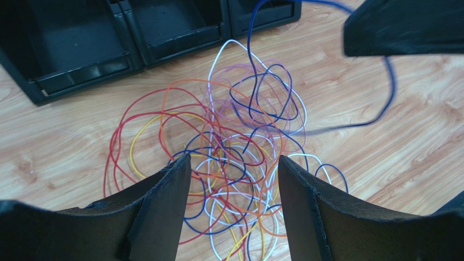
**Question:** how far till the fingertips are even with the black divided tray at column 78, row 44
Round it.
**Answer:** Roughly 20 centimetres ahead of the tips.

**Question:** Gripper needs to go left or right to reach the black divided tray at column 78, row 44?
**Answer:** Pretty sure it's left.

